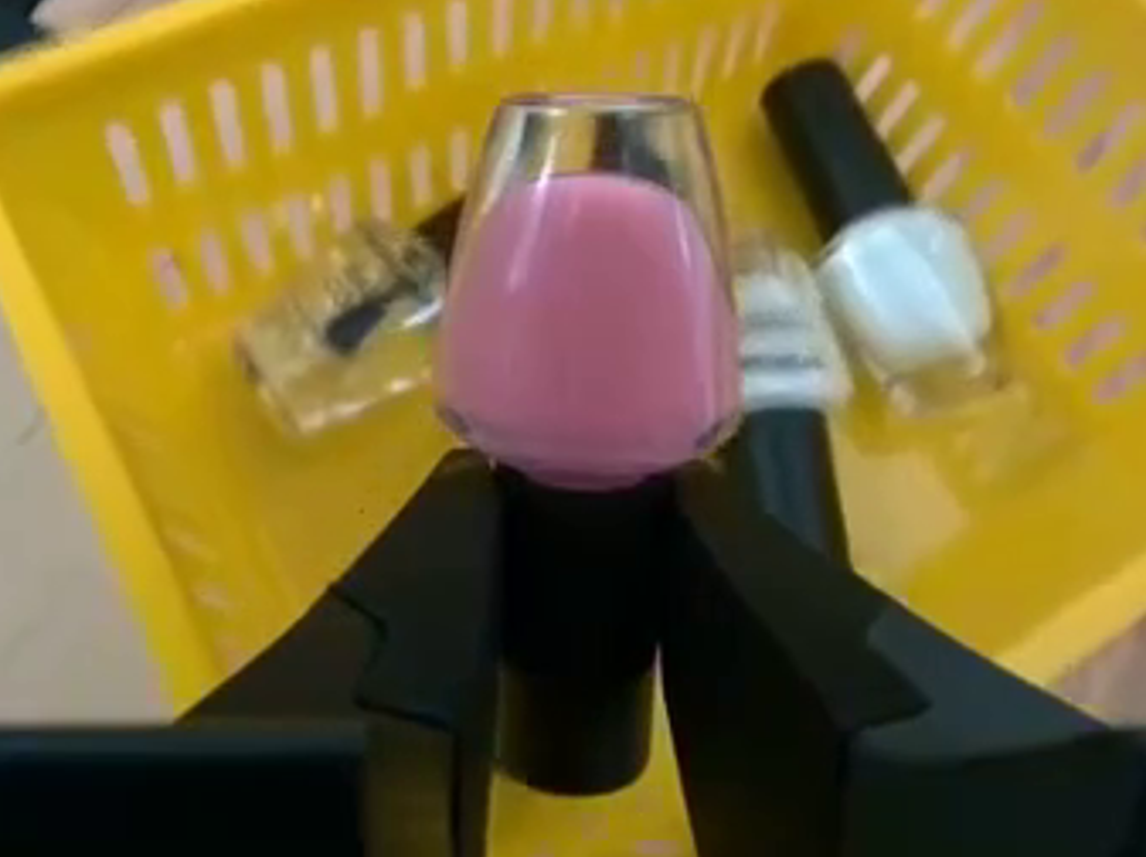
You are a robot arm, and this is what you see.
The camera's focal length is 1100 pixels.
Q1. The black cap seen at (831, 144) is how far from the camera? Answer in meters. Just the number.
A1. 0.181

